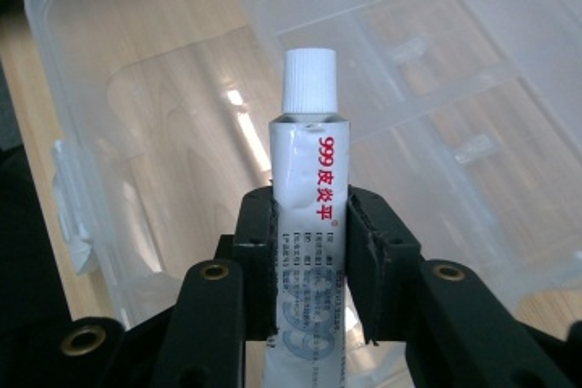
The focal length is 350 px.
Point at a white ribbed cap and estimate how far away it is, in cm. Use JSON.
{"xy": [309, 62], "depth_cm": 9.3}
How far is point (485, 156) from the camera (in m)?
0.31
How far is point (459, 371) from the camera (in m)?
0.05
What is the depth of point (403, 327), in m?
0.08
